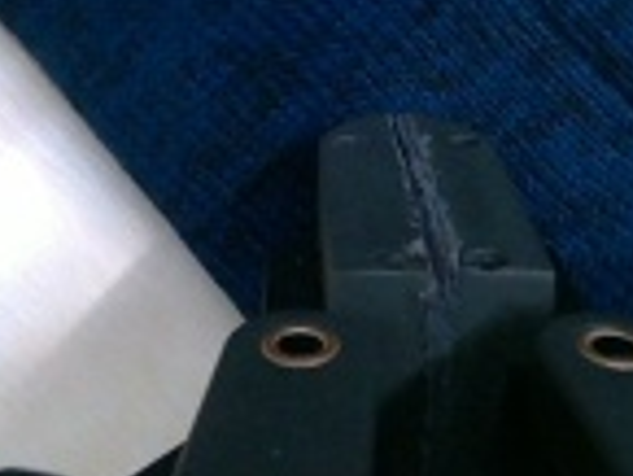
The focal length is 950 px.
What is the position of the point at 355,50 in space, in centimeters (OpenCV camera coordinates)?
(0.4, -2.0, 9.8)

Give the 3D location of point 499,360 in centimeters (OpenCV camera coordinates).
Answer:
(1.5, 1.0, 8.0)

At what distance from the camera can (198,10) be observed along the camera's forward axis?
3.88 inches

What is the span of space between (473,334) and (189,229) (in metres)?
0.044

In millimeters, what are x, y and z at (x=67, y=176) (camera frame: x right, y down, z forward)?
(-30, -8, 116)

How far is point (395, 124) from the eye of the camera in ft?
0.314

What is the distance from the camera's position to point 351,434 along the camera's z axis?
64 millimetres

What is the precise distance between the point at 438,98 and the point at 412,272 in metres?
0.027

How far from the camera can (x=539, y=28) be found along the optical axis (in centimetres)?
10.0

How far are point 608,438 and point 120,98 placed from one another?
2.95 inches

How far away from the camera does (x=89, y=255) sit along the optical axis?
114 mm

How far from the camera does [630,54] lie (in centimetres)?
10.0

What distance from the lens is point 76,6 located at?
119 mm

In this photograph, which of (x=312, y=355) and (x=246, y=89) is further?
(x=246, y=89)

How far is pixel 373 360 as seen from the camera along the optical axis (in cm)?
7.1

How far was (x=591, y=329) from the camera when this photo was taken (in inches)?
2.99

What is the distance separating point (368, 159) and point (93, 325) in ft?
0.138
